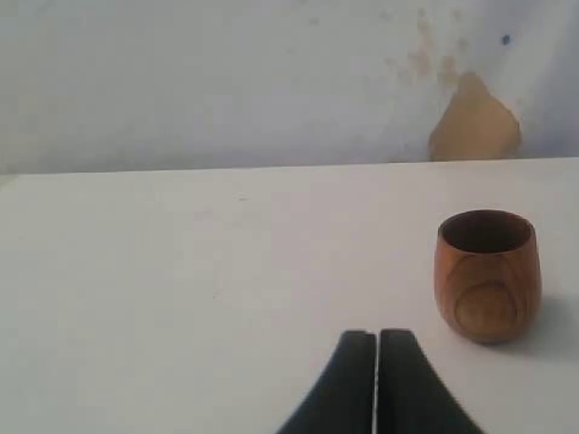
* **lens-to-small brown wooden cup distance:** 38.6 centimeters
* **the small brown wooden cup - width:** 7.1 centimeters
